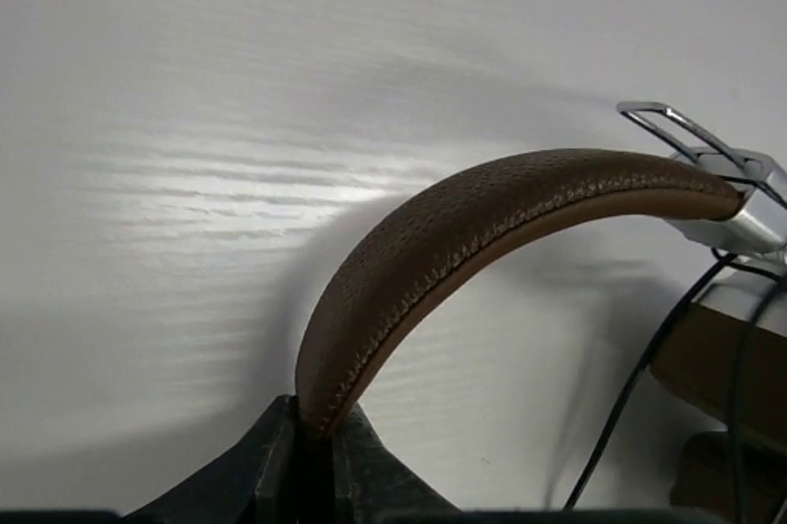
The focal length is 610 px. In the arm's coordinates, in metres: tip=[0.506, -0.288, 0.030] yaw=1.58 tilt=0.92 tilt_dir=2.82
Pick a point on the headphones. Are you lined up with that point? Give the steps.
Headphones: at (753, 371)
Where the gripper would land, going straight down: (303, 403)
Error right in the image ≈ 0.108 m
Error up in the image ≈ 0.007 m
Image right, in the arm's axes = (cos(yaw), sin(yaw)) = (cos(1.58), sin(1.58)) = (-0.009, 1.000)
Image up, in the arm's axes = (-sin(yaw), cos(yaw)) = (-1.000, -0.009)
Move = error right × image right + error up × image up = 0.108 × (-0.009, 1.000) + 0.007 × (-1.000, -0.009) = (-0.008, 0.108) m
Goal = tip + move = (0.506, -0.288) + (-0.008, 0.108) = (0.498, -0.180) m
Length of the move = √((-0.008)² + 0.108²) = 0.108 m
Lined up (within 0.02 m)? 0.108 ≥ 0.02, so no
